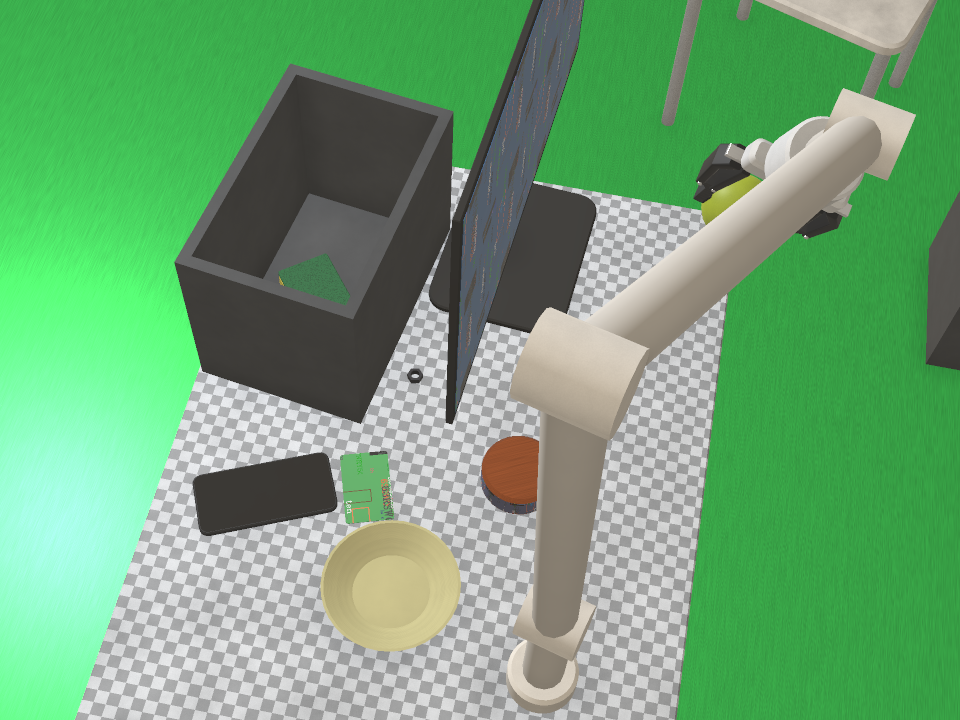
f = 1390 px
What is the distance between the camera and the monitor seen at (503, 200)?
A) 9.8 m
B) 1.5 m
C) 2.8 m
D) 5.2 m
B)
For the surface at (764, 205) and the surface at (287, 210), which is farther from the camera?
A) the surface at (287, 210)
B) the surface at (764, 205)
A)
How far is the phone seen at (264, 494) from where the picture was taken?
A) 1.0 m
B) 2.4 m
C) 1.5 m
C)
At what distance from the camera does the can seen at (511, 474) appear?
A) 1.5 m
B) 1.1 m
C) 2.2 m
A)
